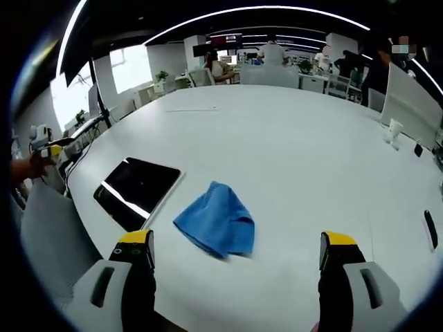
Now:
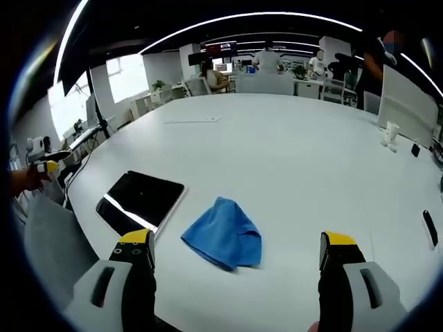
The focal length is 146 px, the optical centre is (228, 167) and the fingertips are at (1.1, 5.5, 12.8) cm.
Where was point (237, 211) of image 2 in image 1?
[231, 196]
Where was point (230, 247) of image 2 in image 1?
[222, 234]
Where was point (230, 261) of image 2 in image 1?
[221, 247]
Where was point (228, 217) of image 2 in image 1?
[222, 202]
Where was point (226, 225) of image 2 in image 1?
[219, 210]
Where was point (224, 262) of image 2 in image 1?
[215, 249]
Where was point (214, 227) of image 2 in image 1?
[206, 213]
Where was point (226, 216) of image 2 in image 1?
[220, 201]
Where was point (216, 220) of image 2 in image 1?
[209, 205]
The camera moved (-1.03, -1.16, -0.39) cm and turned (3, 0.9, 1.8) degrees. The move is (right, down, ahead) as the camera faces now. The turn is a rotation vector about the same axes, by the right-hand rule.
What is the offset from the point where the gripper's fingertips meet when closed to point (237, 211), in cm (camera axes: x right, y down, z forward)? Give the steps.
Same point in image 1: (231, 196)
Lens distortion: small
Without the rotation = (231, 196) rotated by (-3, -0.9, -1.8) degrees = (230, 204)
Disparity in x = 230 − 237 = -7 px, too small to triangulate
Depth ≈ 20.6 cm
Right of the camera = (x − centre x) × depth ÷ focal length = (237 − 228) × 20.6 ÷ 146 = 1.3 cm
Down from the camera = (y − centre y) × depth ÷ focal length = (211 − 167) × 20.6 ÷ 146 = 6.2 cm
Offset = (right, down, depth) − fingertips = (1.3, 6.2, 20.6) − (1.1, 5.5, 12.8) = (0.2, 0.7, 7.8) cm
Between the fingers? no
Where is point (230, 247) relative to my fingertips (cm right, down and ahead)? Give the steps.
Same point in image 1: (222, 234)
Lens distortion: too large to triangulate
Depth ≈ 16.8 cm
Right of the camera ≈ 0.2 cm
Down from the camera ≈ 10.3 cm
Offset = (right, down, depth) − fingertips = (0.2, 10.3, 16.8) − (1.1, 5.5, 12.8) = (-0.9, 4.8, 4.0) cm
Between the fingers? no
